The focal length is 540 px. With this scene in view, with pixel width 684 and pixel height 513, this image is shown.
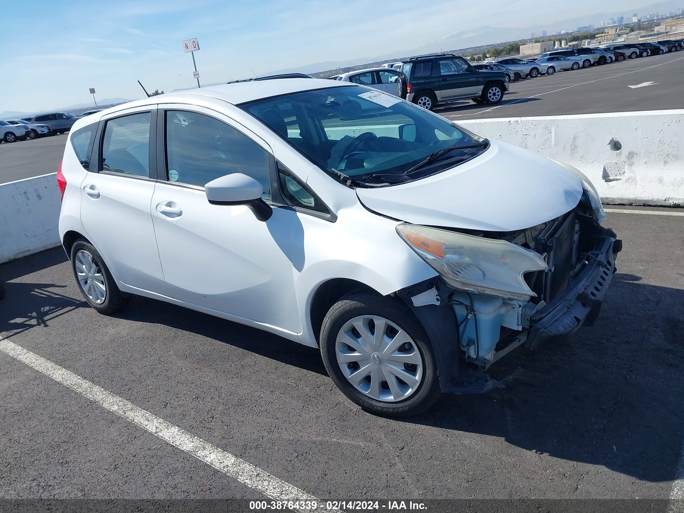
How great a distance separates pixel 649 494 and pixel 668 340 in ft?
4.84

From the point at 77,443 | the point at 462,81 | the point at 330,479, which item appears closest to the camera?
the point at 330,479

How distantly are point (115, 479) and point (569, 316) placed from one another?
2595 millimetres

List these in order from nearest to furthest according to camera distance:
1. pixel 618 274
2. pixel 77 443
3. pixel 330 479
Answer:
1. pixel 330 479
2. pixel 77 443
3. pixel 618 274

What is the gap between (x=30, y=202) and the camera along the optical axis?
7.31 metres

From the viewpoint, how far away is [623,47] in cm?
4650

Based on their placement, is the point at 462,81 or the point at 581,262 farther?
the point at 462,81

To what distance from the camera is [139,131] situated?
410cm

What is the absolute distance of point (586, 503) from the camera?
2389mm

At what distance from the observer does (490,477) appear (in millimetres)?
2602

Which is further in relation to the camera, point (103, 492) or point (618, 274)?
point (618, 274)

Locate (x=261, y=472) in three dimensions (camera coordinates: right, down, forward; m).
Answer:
(-0.42, 1.12, 2.79)

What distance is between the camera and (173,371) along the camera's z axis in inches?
153

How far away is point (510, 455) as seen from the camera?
273 cm

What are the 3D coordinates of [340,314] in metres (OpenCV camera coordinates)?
(-0.01, 0.32, 3.00)

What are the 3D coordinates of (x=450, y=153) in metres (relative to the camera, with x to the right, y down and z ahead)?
(0.71, -0.68, 3.54)

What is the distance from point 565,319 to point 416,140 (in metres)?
1.56

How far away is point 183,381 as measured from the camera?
372cm

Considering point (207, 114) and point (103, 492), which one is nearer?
point (103, 492)

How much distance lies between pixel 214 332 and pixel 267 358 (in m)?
0.71

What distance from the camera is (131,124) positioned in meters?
4.23

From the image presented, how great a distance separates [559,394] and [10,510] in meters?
3.02

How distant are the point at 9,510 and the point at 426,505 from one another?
6.90ft
